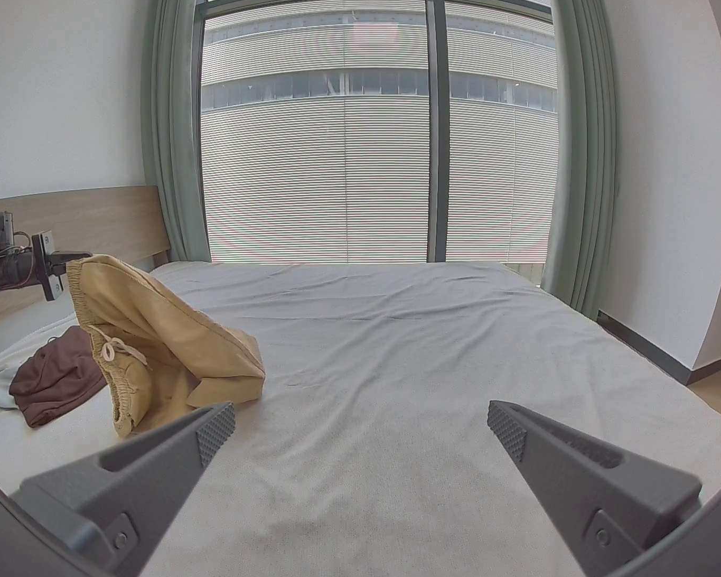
If I'm looking through this camera, how far away is the surface at <384, 121>? Reply in plain English.
1.38 meters or so.
How far off is the surface at <341, 304> from whoever took this picture? Reply in plain English.
Its depth is about 0.95 meters.
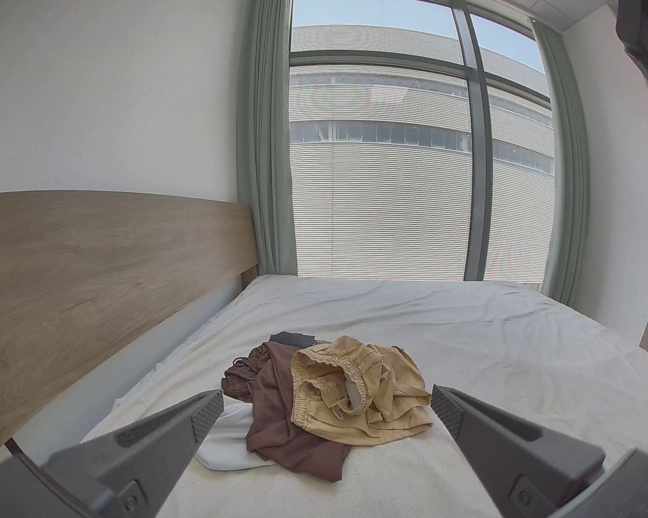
If I'm looking through this camera, how far away is the surface at <407, 376>? Reply in plain English.
0.47 meters or so.
How far off is the surface at <254, 301> from whoever took this picture? Reply in plain English.
Its depth is about 1.00 meters.
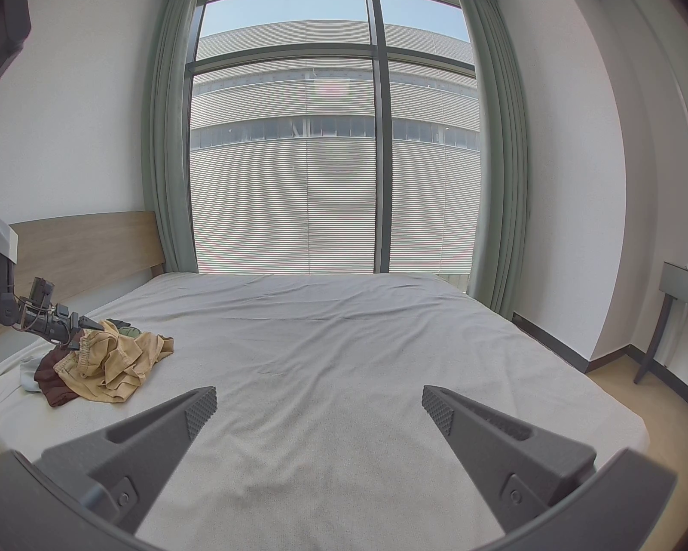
If I'm looking through this camera, how far away is the surface at <252, 290>? Reply in plain English.
1.11 meters or so.
How far off is the surface at <426, 107> from whoever took this picture? Reply in plain English.
Its depth is about 1.33 meters.
